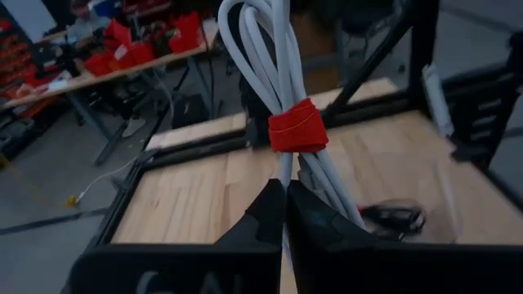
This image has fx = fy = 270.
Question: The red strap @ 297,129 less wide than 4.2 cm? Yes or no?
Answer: Yes

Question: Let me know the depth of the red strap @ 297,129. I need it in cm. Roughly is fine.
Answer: About 10 cm from the camera.

